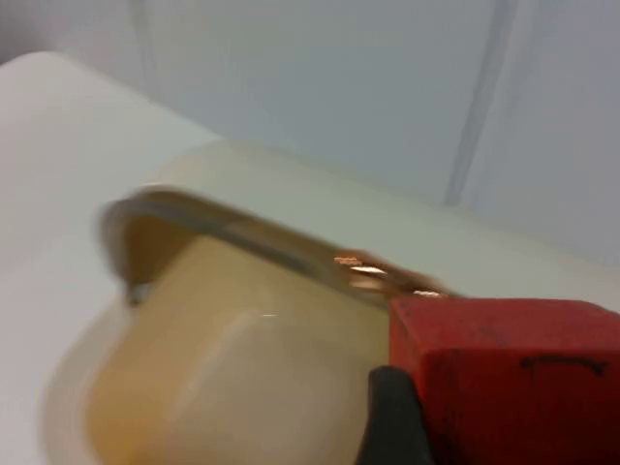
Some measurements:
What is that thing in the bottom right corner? It's a red, block-shaped piece with a black part beside it, probably part of the gripper.
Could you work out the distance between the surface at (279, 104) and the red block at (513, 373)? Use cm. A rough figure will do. approx. 57 centimeters
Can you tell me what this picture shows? It's a blurry close-up of a cream-coloured, rounded object with a shiny metallic band on a pale surface, with a red and black piece at the lower right.
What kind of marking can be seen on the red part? A dark, uneven streak
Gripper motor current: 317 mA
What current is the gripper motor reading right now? The gripper motor current reads 317 mA.
